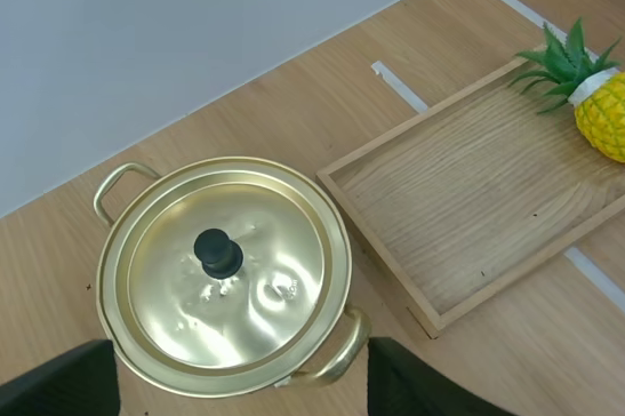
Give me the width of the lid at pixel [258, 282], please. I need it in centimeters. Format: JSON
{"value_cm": 16.8}

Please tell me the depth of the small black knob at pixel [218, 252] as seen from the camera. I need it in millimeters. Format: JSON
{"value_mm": 267}

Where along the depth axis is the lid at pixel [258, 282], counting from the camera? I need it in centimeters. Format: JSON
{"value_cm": 28.4}

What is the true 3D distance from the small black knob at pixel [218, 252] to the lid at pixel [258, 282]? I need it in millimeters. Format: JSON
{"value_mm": 35}

